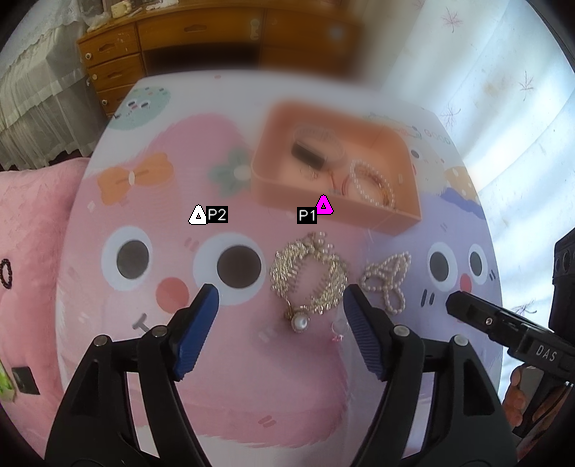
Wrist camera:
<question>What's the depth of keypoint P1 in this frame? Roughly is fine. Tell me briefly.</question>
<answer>Keypoint P1 sits about 21 cm away.</answer>
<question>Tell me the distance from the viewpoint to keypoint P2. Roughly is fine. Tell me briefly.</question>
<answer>Keypoint P2 sits about 21 cm away.</answer>
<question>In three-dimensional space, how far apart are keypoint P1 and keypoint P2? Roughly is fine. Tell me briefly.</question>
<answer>It comes to 13 cm.</answer>
